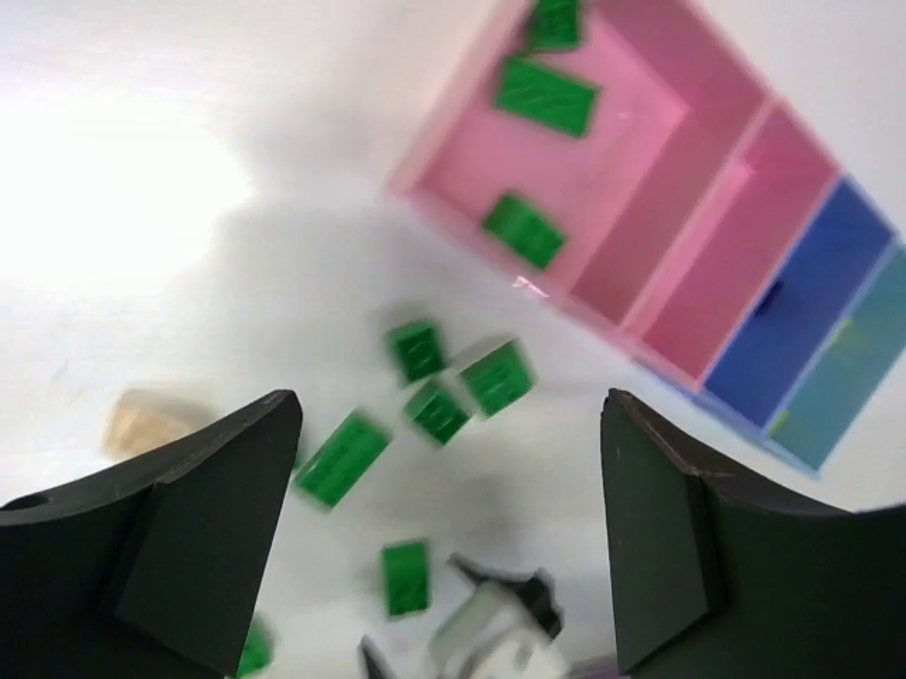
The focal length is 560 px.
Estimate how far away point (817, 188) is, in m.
0.353
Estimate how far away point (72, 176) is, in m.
0.282
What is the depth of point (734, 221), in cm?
39.6
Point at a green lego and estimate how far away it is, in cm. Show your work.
Location: (357, 444)
Endpoints: (311, 494), (375, 423)
Apparent size = √((375 − 311)² + (494 − 423)²) = 96 px
Actual size ≈ 6.1 cm
Depth = focal length × actual size ÷ apparent size = 560 × 6.1 ÷ 96 = 35.6 cm
